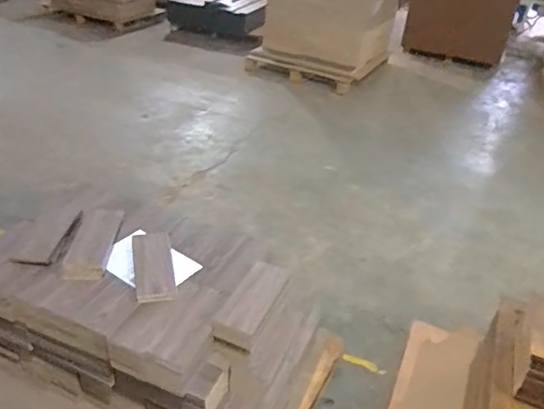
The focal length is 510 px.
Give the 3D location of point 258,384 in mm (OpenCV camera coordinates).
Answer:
(-39, 514, 1447)

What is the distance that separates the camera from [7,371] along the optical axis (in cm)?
161.5

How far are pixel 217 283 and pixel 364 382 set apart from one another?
794mm

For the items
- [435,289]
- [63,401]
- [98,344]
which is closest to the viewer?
[98,344]

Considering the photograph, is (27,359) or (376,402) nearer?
(27,359)

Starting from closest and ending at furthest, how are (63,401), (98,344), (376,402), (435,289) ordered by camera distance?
(98,344) → (63,401) → (376,402) → (435,289)

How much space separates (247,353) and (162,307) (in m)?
0.285

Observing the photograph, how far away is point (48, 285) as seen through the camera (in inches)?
57.76

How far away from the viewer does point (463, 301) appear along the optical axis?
2391 mm

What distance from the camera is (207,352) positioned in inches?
55.96

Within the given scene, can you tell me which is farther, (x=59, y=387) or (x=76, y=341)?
(x=59, y=387)

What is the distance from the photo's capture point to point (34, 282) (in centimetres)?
148.0

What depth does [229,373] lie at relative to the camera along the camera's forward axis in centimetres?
143.4

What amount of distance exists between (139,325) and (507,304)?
1215 mm

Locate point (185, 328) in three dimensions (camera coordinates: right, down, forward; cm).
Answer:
(-24.4, 34.8, 142.2)

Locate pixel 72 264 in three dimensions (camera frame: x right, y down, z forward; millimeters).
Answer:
(-592, 178, 1504)

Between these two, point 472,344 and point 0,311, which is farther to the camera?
point 472,344

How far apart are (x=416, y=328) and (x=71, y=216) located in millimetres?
1393

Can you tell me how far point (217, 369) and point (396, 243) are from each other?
1.463m

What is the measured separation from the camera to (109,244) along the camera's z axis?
5.335 feet

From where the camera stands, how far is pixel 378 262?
2524 millimetres

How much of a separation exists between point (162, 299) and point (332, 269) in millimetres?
1168

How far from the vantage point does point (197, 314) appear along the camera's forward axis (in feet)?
4.794
